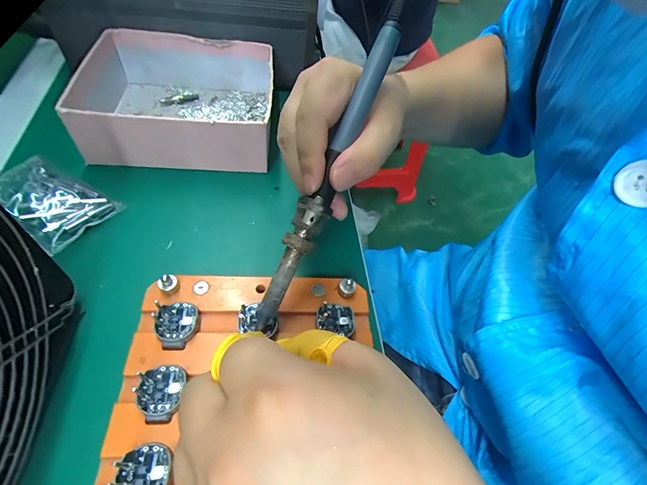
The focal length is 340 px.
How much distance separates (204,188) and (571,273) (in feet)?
0.89

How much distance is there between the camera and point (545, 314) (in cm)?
22.9

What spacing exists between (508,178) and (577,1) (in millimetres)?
1278

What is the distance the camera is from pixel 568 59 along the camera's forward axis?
0.655 ft

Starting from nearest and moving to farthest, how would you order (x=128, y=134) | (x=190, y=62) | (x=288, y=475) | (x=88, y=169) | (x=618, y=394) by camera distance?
(x=288, y=475)
(x=618, y=394)
(x=128, y=134)
(x=88, y=169)
(x=190, y=62)

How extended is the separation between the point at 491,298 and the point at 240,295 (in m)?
0.18

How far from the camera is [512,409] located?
0.693 feet

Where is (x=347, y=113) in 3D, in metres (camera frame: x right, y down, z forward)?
(0.015, -0.082, 0.216)

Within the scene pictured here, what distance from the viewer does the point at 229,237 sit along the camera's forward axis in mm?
280

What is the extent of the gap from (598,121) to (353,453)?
188 millimetres

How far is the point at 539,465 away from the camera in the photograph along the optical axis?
20.1 centimetres

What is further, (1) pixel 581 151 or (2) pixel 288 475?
(1) pixel 581 151

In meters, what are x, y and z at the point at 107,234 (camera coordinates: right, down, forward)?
(-0.168, -0.006, 0.265)

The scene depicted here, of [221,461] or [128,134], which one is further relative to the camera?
[128,134]

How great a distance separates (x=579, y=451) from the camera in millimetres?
193

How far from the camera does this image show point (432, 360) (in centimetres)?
32.6

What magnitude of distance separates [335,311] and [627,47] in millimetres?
207

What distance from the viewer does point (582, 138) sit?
7.00 inches

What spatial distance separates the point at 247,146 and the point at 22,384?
0.21 meters

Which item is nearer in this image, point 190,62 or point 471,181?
point 190,62

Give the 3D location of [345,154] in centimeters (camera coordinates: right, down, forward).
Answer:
(1.3, -5.3, 20.6)

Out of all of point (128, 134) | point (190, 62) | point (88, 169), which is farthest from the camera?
point (190, 62)

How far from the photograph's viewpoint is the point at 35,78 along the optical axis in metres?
0.39
